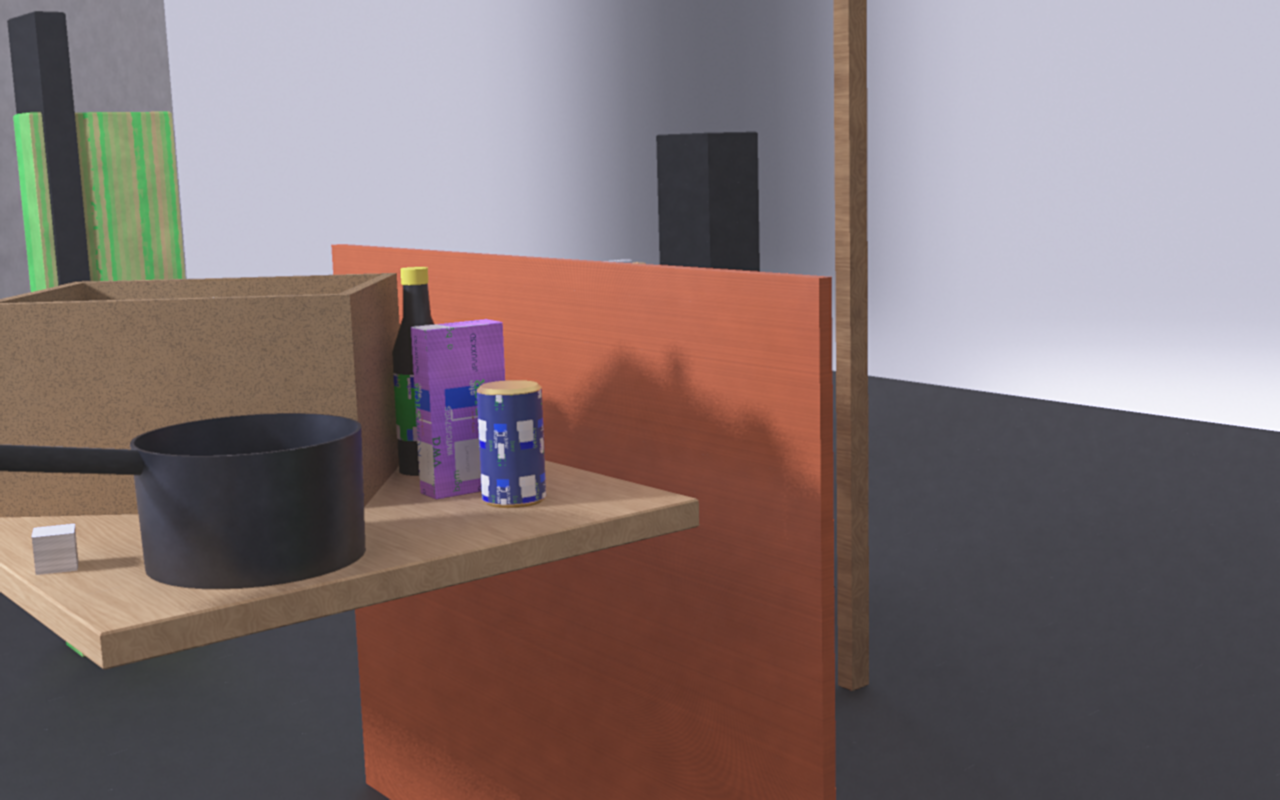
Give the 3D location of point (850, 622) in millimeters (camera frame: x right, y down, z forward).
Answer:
(421, 445, 2922)

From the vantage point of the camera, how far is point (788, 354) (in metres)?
1.605

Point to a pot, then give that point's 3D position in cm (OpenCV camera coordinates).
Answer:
(234, 496), at (-33.7, 8.0, 121.3)

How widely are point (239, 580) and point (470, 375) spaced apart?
1.263 feet

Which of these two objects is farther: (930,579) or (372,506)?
(930,579)

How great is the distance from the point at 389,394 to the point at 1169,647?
83.95 inches

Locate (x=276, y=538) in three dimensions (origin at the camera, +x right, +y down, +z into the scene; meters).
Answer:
(-0.306, 0.117, 1.230)

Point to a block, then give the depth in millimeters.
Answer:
(55, 549), 1291 millimeters

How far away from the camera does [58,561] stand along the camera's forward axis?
1293 millimetres

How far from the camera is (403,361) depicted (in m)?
1.622

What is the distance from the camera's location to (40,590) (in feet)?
4.076

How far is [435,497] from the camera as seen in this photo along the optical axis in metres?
1.524

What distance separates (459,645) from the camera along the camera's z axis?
88.97 inches

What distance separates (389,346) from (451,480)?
0.693 feet

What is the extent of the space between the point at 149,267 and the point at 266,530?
7.340 feet

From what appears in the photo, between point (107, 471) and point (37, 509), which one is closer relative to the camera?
point (107, 471)

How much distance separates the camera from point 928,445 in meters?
5.300

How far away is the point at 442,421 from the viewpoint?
151.8cm

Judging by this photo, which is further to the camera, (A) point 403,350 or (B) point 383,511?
(A) point 403,350
